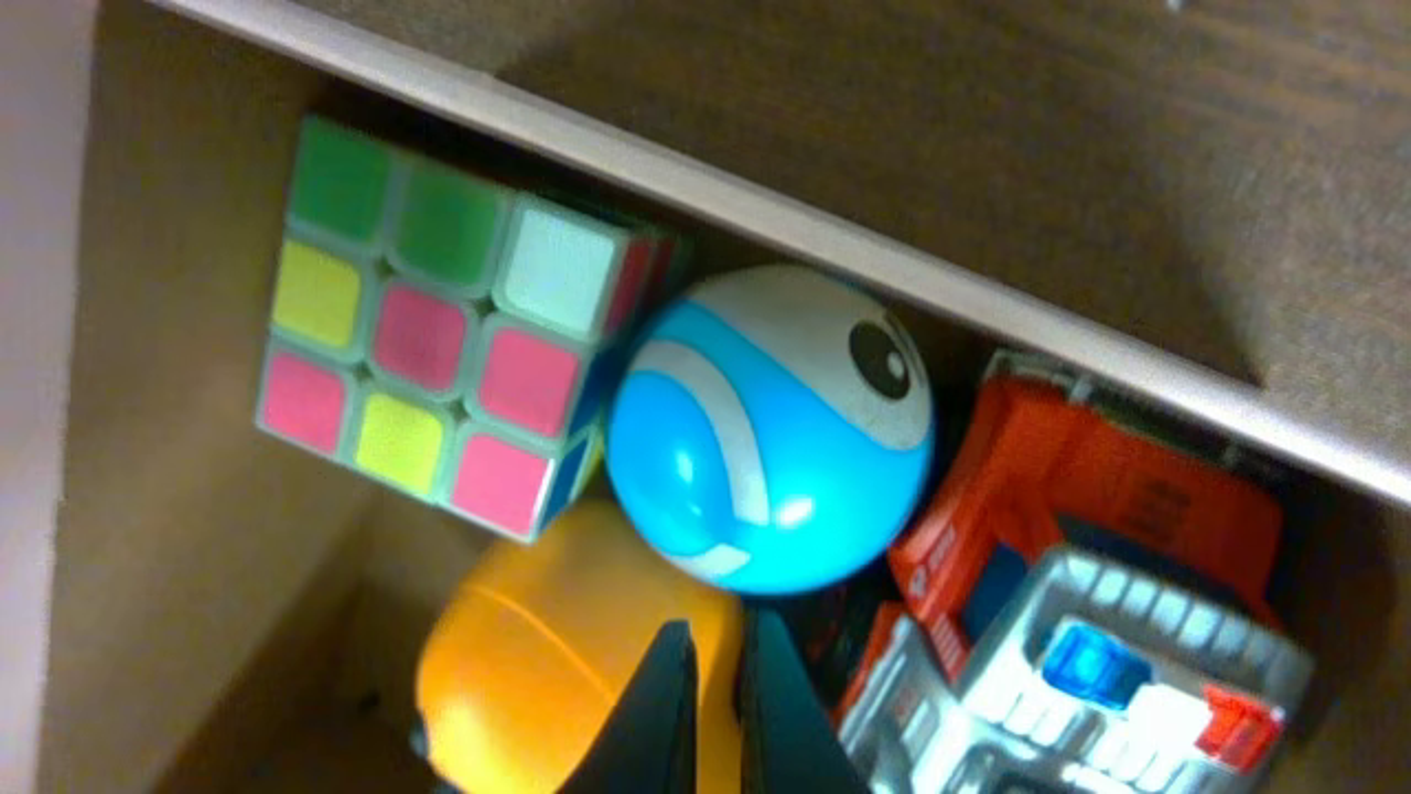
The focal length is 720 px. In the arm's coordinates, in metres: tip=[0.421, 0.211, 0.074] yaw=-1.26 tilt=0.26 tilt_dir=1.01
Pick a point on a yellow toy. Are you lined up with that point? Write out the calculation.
Yellow toy: pixel (565, 603)
Going straight down, the gripper lands at: (716, 595)
Gap right in the image: about -0.028 m
Gap up in the image: about -0.008 m
Image right, in the arm's axes = (cos(yaw), sin(yaw)) = (cos(-1.26), sin(-1.26)) = (0.306, -0.952)
Image up, in the arm's axes = (-sin(yaw), cos(yaw)) = (0.952, 0.306)
Move = gap right * image right + gap up * image up = -0.028 * (0.306, -0.952) + (-0.008) * (0.952, 0.306) = (-0.016, 0.024) m
Goal = tip + move = (0.421, 0.211) + (-0.016, 0.024) = (0.405, 0.235) m
Length of the move = sqrt((-0.016)^2 + 0.024^2) = 0.029 m
Lined up (within 0.02 m)? 0.029 >= 0.02, so no
